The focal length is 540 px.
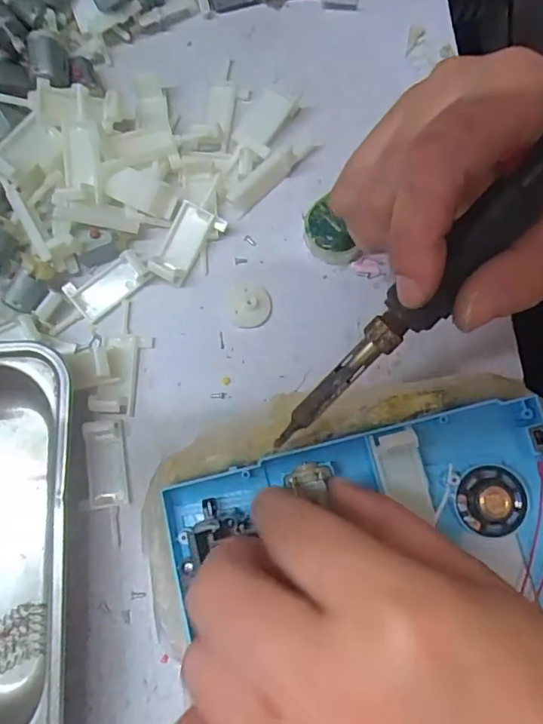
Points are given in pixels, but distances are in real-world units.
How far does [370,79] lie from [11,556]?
315 mm

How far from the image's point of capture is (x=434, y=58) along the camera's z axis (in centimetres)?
31.4

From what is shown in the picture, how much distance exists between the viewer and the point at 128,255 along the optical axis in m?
0.269

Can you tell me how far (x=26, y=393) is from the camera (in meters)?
0.252

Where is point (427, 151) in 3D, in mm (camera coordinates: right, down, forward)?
(44, -59, 151)

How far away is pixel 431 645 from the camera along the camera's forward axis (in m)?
0.122

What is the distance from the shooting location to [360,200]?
183 millimetres

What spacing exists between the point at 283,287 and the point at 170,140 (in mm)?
95

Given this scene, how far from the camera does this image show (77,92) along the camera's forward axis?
275 mm

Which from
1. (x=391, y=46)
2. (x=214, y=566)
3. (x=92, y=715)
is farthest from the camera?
(x=391, y=46)

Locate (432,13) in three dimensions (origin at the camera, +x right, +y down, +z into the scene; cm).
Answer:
(9.4, -20.4, 31.6)

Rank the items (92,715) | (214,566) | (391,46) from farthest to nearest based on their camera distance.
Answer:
(391,46) > (92,715) > (214,566)

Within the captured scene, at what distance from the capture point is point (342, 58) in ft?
1.011

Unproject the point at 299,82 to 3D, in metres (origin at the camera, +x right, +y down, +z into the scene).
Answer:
(0.016, -0.157, 0.302)

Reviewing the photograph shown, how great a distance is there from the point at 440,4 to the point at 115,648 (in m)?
0.390

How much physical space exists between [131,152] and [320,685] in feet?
0.819

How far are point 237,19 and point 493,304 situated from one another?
249mm

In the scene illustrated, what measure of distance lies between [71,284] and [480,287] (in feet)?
0.669

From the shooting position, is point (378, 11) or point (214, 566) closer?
point (214, 566)

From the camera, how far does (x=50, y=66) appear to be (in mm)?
273

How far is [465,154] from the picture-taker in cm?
15.0

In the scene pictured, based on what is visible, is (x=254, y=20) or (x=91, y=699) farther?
(x=254, y=20)
